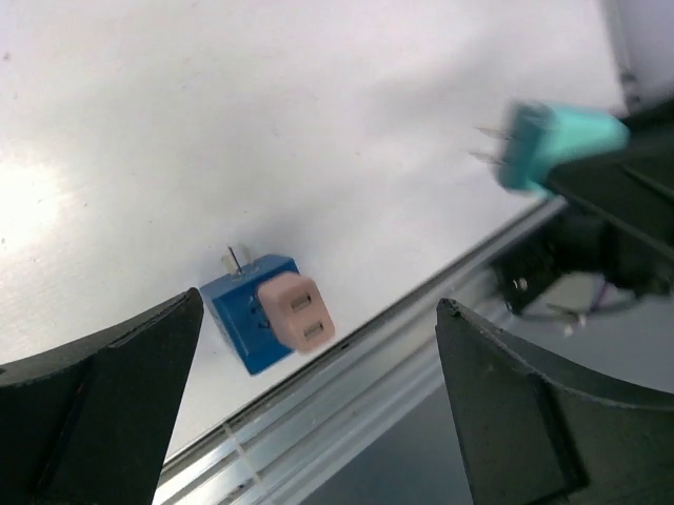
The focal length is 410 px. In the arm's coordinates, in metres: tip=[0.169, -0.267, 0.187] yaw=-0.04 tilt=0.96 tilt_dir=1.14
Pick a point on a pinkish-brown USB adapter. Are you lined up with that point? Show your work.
Pinkish-brown USB adapter: pixel (291, 300)
Spot straight below the gripper: (215, 272)
Gap right in the picture ≈ 0.019 m
Gap up in the picture ≈ -0.008 m
Picture right, in the arm's axes = (cos(yaw), sin(yaw)) = (cos(-0.04), sin(-0.04)) = (0.999, -0.040)
Picture up, in the arm's axes = (-sin(yaw), cos(yaw)) = (0.040, 0.999)
Move = gap right × picture right + gap up × picture up = 0.019 × (0.999, -0.040) + (-0.008) × (0.040, 0.999) = (0.019, -0.009) m
Goal = tip + move = (0.169, -0.267) + (0.019, -0.009) = (0.188, -0.276) m
Distance to move = √(0.019² + (-0.009)²) = 0.021 m
Lined up (within 0.02 m)? 0.021 ≥ 0.02, so no
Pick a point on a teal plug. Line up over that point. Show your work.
Teal plug: pixel (549, 136)
Spot straight below the gripper: (215, 272)
Gap right in the picture ≈ 0.107 m
Gap up in the picture ≈ 0.072 m
Picture right, in the arm's axes = (cos(yaw), sin(yaw)) = (cos(-0.04), sin(-0.04)) = (0.999, -0.040)
Picture up, in the arm's axes = (-sin(yaw), cos(yaw)) = (0.040, 0.999)
Move = gap right × picture right + gap up × picture up = 0.107 × (0.999, -0.040) + 0.072 × (0.040, 0.999) = (0.110, 0.068) m
Goal = tip + move = (0.169, -0.267) + (0.110, 0.068) = (0.279, -0.199) m
Distance to move = √(0.110² + 0.068²) = 0.129 m
Lined up before moving (within 0.02 m)? 0.129 ≥ 0.02, so no
